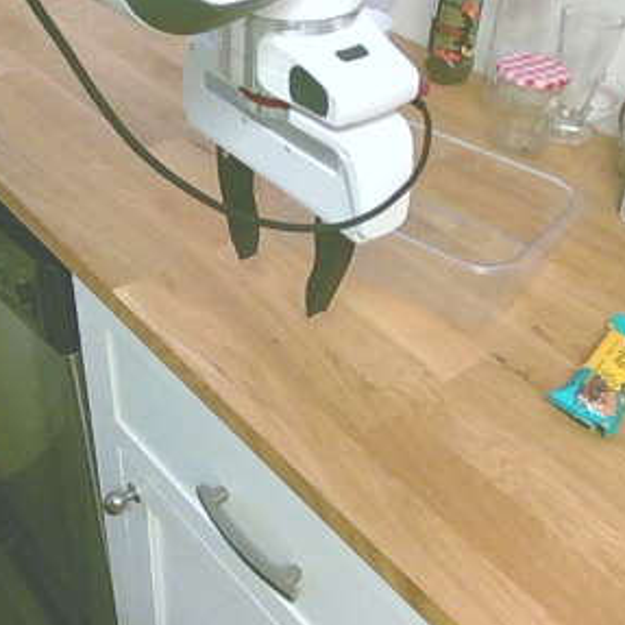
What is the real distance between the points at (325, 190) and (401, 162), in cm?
5.3
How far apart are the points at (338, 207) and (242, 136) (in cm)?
9.8
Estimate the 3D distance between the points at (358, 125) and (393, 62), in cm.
4.4
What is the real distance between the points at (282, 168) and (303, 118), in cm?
6.1
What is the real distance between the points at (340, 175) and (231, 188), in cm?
14.2
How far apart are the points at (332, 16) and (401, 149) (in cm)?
8.5
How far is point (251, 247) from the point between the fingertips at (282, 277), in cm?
4.0
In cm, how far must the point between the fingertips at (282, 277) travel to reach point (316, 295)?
5.7
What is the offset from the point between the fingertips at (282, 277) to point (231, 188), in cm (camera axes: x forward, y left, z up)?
-1.7, 3.5, 6.5
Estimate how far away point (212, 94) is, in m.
0.58
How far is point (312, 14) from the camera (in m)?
0.47
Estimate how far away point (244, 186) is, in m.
0.62
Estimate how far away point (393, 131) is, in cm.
49.7
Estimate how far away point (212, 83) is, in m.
0.58
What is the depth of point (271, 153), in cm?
55.6
